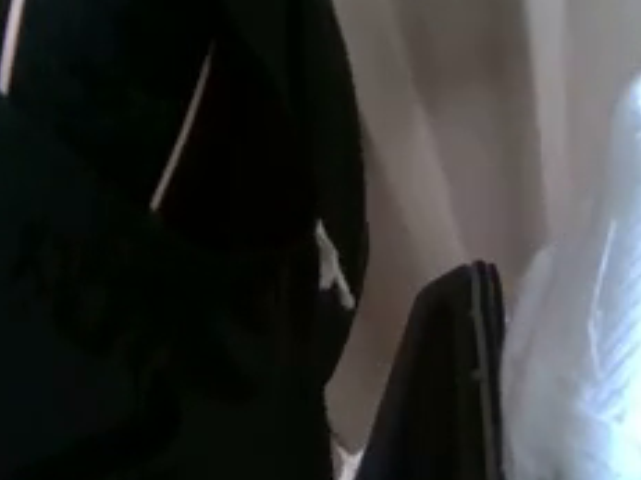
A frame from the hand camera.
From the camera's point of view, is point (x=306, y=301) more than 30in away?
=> No
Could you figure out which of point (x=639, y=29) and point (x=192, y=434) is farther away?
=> point (x=639, y=29)
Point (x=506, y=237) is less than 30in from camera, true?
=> No
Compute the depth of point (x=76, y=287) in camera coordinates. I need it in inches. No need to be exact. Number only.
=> 17
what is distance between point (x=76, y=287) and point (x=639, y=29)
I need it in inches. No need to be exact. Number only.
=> 36
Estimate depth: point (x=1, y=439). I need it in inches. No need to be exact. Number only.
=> 16
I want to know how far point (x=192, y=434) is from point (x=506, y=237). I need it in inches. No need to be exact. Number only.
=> 37
